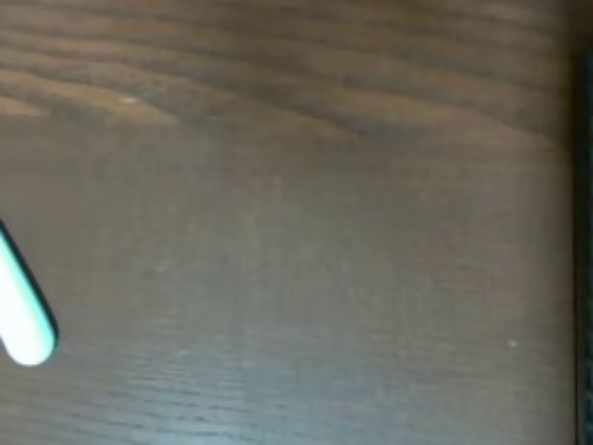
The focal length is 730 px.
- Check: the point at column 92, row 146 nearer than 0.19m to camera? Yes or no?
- no
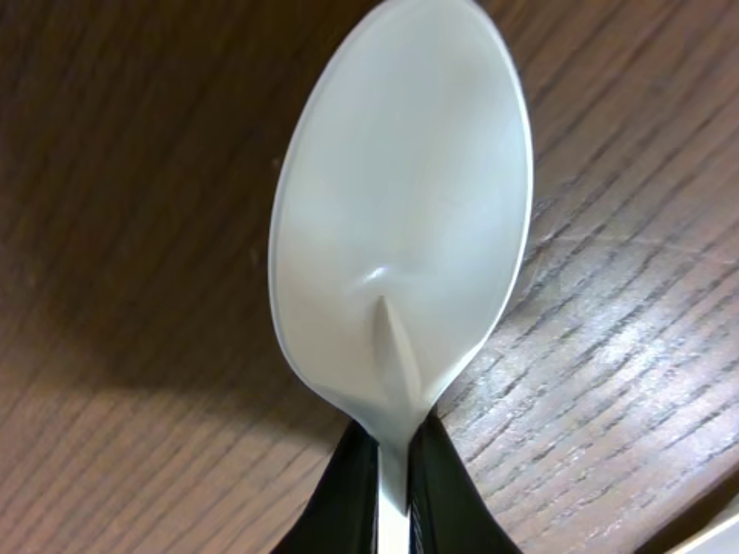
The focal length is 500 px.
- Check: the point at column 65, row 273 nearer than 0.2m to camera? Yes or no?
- yes
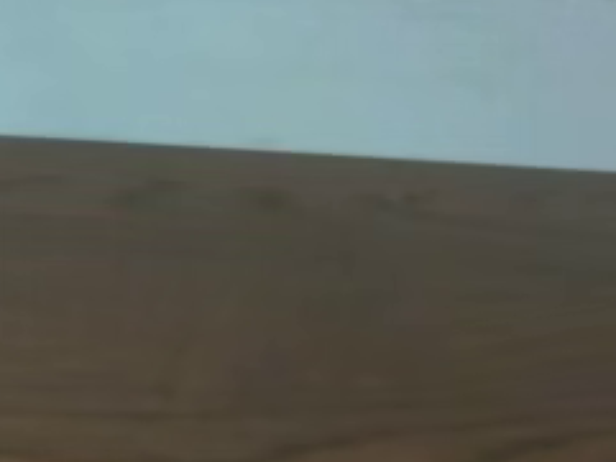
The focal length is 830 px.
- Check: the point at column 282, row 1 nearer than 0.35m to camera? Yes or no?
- no
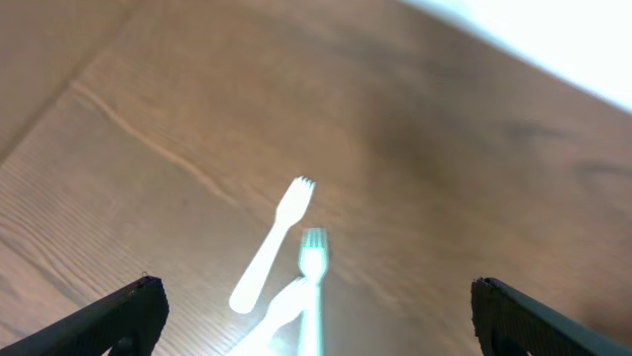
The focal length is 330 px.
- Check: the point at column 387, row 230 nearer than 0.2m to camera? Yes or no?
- no
